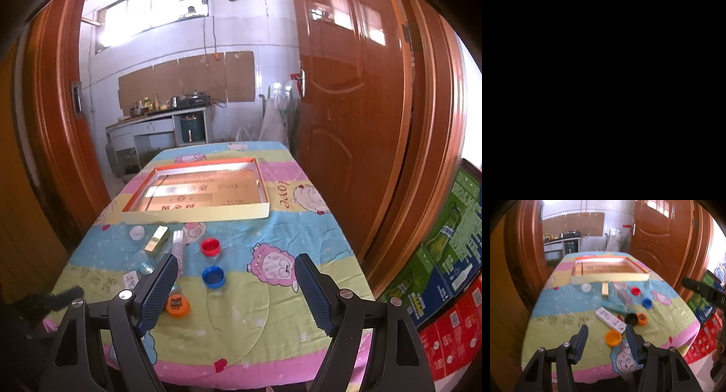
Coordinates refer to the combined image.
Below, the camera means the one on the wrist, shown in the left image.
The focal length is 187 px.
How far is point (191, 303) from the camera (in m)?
0.210
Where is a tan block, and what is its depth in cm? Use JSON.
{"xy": [155, 239], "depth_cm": 28.8}
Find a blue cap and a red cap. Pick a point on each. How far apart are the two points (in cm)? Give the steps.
Blue cap: at (213, 276), depth ≈ 24.2 cm
Red cap: at (211, 246), depth ≈ 28.9 cm
Offset across the image ≈ 3.4 cm
Depth offset = 28.9 - 24.2 = 4.7 cm
Total distance = √(offset across the image² + depth offset²) = √(3.4² + 4.7²) = 5.8 cm
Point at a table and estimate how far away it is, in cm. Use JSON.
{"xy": [311, 226], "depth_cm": 31.8}
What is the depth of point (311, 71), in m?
0.754
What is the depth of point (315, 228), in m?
0.312
